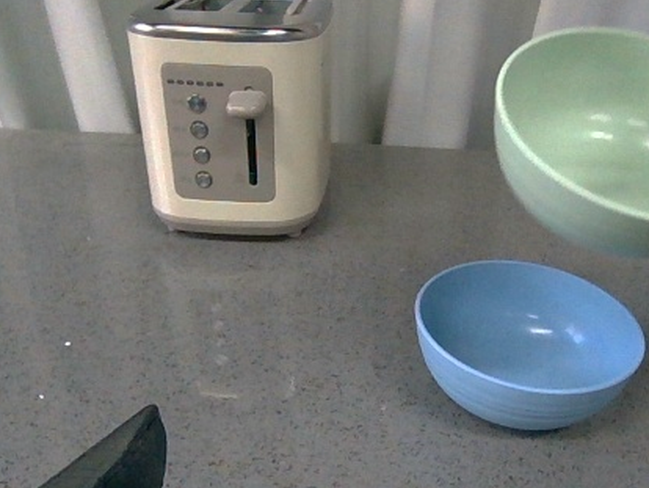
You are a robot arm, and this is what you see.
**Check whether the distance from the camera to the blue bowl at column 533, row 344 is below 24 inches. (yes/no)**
yes

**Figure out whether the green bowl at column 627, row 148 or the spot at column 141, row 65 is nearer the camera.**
green bowl at column 627, row 148

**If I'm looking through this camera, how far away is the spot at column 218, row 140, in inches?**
19

